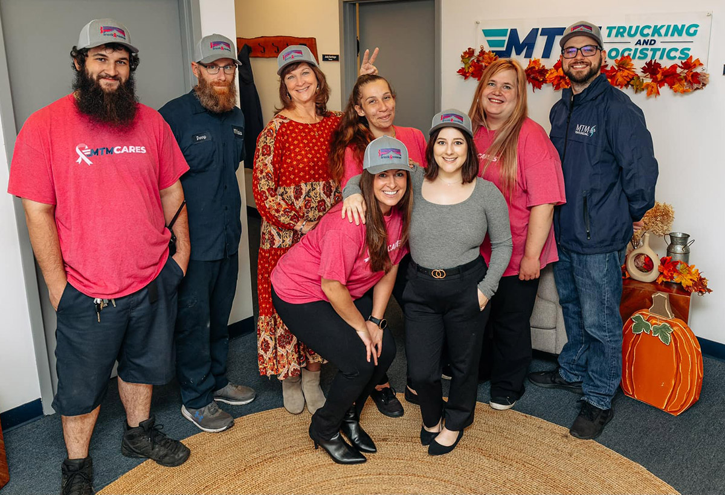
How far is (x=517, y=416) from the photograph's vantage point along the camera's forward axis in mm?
3045

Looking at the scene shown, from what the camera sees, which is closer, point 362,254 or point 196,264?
point 362,254

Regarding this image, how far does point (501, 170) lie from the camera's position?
9.19ft

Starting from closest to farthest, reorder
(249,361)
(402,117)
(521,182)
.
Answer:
1. (521,182)
2. (249,361)
3. (402,117)

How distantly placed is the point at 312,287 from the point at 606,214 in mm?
1341

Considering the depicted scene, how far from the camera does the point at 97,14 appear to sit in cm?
299

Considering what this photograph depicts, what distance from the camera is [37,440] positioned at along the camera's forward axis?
2865 millimetres

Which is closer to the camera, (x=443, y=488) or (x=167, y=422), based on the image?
(x=443, y=488)

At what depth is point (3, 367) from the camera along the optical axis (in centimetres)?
291

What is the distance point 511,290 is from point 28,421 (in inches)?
92.2

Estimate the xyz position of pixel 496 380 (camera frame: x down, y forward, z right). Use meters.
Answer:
(0.65, 3.15, 0.66)

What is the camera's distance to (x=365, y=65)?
9.80ft

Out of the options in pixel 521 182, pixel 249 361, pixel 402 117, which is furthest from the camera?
pixel 402 117

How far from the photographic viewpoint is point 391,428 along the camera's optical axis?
116 inches

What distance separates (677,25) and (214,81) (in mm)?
2562

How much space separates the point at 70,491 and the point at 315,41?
4.56m

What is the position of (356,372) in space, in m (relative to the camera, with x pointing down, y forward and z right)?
(0.49, 2.55, -0.03)

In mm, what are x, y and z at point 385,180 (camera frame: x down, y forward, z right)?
(-252, 2408, 85)

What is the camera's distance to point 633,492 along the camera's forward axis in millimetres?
2492

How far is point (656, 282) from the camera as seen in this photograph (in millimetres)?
3477

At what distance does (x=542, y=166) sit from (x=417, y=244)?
2.20 feet

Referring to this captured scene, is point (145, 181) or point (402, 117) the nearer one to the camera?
point (145, 181)

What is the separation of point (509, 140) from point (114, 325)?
70.1 inches
